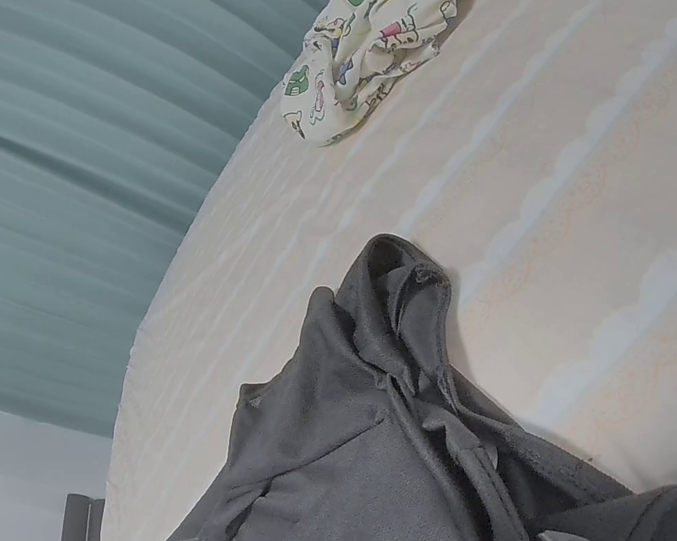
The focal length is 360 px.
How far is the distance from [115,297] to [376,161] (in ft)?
5.991

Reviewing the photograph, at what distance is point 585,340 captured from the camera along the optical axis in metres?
0.118

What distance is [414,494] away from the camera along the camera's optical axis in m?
0.120

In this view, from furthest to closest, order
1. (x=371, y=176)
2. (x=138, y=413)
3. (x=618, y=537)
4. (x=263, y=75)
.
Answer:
(x=263, y=75) > (x=138, y=413) > (x=371, y=176) > (x=618, y=537)

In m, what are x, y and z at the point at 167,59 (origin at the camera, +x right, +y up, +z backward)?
(-0.669, 0.867, -1.321)

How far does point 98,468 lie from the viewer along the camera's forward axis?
1.925m

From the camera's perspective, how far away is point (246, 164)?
34.76 inches

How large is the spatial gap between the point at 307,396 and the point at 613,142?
21.7 cm

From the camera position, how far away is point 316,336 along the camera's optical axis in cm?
21.7

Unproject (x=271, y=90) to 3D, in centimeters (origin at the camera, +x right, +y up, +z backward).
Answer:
(-28.4, 76.8, -149.6)

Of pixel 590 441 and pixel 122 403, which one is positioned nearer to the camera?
pixel 590 441

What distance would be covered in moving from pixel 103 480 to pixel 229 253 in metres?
2.341

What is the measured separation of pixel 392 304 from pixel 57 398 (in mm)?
2527

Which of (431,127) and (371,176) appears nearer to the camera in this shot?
(431,127)

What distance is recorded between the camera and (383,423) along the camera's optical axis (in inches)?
6.67

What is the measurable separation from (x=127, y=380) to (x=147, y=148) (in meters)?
0.953

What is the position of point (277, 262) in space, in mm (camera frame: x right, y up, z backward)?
(-66, 10, -398)

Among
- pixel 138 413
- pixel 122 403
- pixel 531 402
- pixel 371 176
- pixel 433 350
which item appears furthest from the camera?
pixel 122 403

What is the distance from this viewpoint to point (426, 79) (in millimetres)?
326

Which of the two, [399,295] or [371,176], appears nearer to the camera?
[399,295]

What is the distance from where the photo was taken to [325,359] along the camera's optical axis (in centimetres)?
20.8

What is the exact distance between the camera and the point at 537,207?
166 mm

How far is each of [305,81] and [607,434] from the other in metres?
0.462
